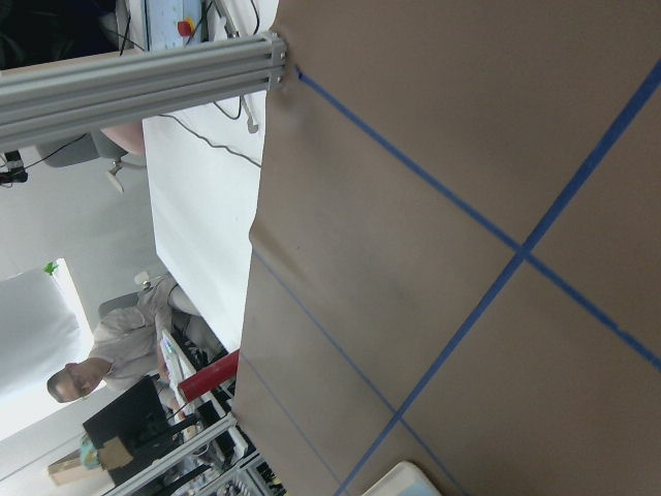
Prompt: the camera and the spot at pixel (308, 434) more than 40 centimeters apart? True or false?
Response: True.

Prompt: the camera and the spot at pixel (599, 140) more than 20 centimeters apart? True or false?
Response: True.

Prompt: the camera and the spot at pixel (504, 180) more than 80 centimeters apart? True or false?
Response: False.

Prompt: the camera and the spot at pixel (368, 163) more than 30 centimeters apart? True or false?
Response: True.

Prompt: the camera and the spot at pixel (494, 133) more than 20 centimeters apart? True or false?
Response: True.

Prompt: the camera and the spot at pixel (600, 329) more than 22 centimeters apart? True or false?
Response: True.

